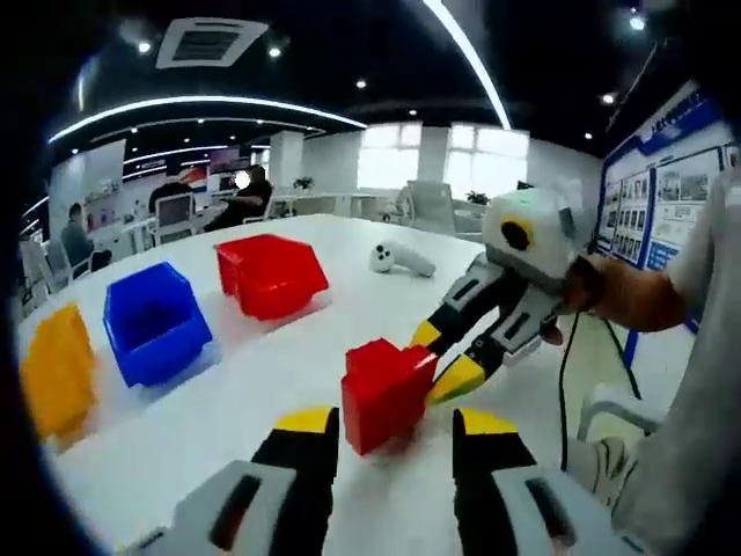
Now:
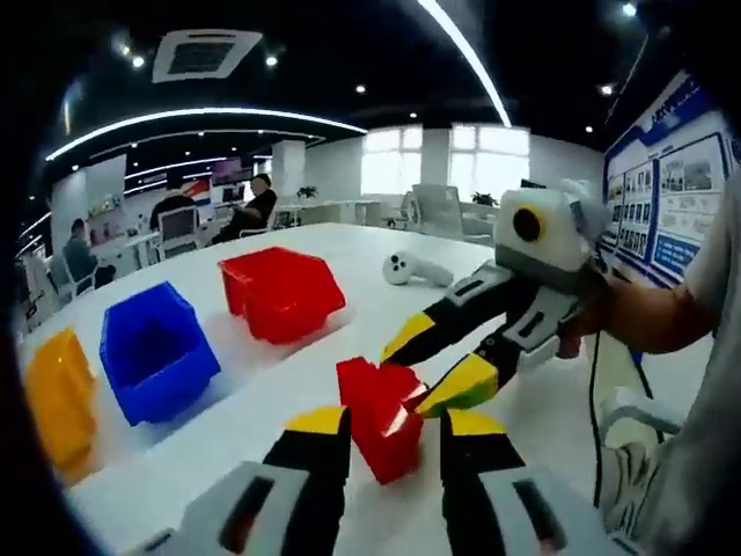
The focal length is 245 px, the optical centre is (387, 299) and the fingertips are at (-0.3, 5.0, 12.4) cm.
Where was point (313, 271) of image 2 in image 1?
[300, 256]
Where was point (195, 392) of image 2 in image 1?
[188, 358]
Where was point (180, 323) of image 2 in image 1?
[177, 297]
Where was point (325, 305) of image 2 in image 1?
[310, 286]
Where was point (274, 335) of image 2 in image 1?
[262, 312]
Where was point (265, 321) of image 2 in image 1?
[255, 300]
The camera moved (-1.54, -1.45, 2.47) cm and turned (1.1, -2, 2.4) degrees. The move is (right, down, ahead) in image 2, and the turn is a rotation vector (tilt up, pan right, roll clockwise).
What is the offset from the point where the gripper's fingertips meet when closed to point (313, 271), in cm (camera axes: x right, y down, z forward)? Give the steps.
Same point in image 1: (300, 256)
Lens distortion: small
With the camera's turn undone = (300, 256) rotated by (-1.1, 2, -2.4) degrees = (308, 265)
Shift in y = 265 - 271 = -6 px, too small to triangulate
Depth: about 31.8 cm
Right of the camera: about -10.1 cm
Down from the camera: about -3.8 cm
From the fingertips = (right, down, depth) - fingertips = (-10.1, -3.8, 31.8) - (-0.3, 5.0, 12.4) = (-9.8, -8.8, 19.4) cm
Between the fingers? no
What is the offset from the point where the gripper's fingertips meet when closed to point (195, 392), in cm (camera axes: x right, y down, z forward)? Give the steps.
Same point in image 1: (188, 358)
Lens distortion: too large to triangulate
Depth: about 16.2 cm
Right of the camera: about -17.9 cm
Down from the camera: about 8.5 cm
From the fingertips = (right, down, depth) - fingertips = (-17.9, 8.5, 16.2) - (-0.3, 5.0, 12.4) = (-17.6, 3.5, 3.8) cm
Between the fingers? no
